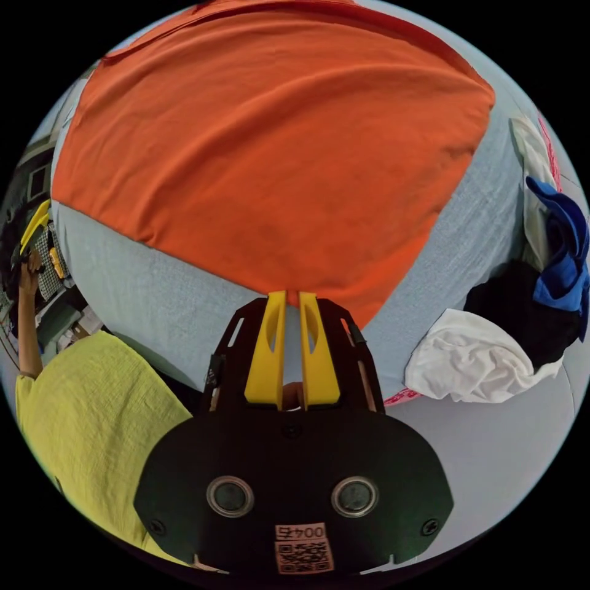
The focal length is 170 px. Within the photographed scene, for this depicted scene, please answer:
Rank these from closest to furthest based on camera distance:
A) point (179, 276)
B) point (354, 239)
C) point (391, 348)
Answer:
1. point (354, 239)
2. point (179, 276)
3. point (391, 348)

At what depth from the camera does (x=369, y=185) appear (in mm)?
134

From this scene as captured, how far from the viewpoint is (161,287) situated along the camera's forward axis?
0.737 feet

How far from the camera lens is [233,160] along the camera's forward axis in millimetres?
128

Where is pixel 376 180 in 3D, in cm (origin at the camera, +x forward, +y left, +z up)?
(12.9, -7.7, 11.5)

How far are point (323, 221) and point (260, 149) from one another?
9.5 cm

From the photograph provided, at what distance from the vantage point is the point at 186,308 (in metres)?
0.245

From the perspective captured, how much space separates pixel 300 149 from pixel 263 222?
81 mm

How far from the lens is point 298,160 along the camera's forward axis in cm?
12.7

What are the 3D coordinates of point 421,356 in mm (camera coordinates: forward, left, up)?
(269, -246, -109)

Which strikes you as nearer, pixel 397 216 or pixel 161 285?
pixel 397 216

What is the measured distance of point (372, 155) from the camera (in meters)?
0.115

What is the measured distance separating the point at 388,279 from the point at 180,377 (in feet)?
1.839

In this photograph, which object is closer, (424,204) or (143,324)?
(424,204)

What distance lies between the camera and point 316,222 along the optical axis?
0.530ft

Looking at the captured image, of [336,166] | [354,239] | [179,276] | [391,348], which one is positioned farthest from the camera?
[391,348]

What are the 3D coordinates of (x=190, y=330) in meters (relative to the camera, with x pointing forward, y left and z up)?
(0.275, 0.191, -0.055)

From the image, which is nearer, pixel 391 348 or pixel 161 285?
pixel 161 285

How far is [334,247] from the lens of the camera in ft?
0.573

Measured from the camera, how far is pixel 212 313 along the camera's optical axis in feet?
0.806

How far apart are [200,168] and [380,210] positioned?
19.0 cm

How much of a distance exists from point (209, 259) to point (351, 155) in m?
0.193

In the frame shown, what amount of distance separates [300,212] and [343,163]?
0.064 meters
